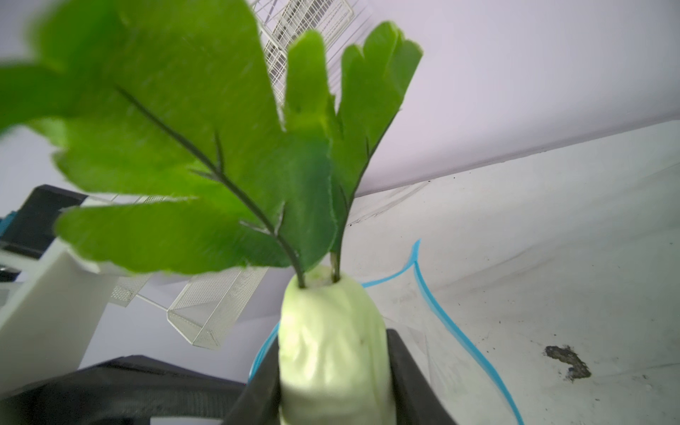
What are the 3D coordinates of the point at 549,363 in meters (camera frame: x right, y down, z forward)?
(0.201, 0.139, 0.224)

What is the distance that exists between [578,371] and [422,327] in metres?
0.156

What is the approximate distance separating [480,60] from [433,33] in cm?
7.7

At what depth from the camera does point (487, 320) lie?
0.281 m

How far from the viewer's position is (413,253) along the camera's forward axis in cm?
42.4

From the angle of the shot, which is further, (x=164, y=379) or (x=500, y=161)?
(x=500, y=161)

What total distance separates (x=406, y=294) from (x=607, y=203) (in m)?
0.262

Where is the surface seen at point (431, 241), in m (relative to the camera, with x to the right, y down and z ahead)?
(0.166, 0.059, 0.411)

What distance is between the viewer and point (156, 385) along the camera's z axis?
0.098 metres

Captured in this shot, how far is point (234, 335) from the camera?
570 mm

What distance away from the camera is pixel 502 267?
1.001 ft

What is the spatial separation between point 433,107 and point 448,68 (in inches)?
2.66

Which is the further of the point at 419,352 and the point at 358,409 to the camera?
the point at 419,352

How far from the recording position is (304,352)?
6.6 centimetres

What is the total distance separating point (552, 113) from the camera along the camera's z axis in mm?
345

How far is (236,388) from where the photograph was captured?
4.16 inches

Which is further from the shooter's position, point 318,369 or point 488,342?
point 488,342
